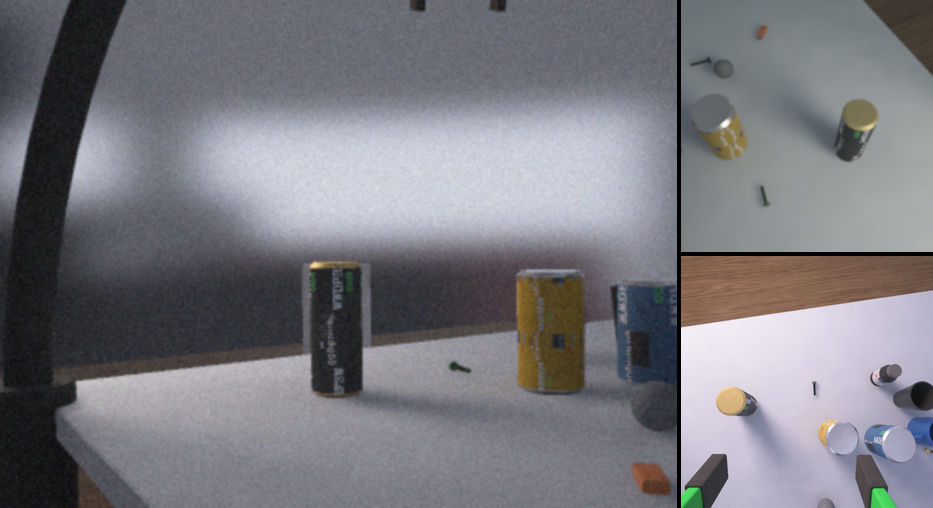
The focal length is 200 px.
(1) Need depth of the cup at pixel (919, 396) from the camera. [mm] Roughly is fine. Format: JSON
Solution: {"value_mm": 497}
(2) Which is farther away in this picture, the bottle at pixel (886, 375) or the can at pixel (839, 437)? Format: JSON
Solution: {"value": "bottle"}
(3) how far the bottle at pixel (886, 375) from the cup at pixel (919, 396)
[mm] Roughly is fine. Format: JSON
Solution: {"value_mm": 116}
(4) Pixel (882, 282) and pixel (811, 483): which of them is farther from the lens? Format: JSON
Solution: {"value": "pixel (882, 282)"}
(5) distance camera pixel (690, 433)
[mm] Roughly is fine. Format: JSON
Solution: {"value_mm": 481}
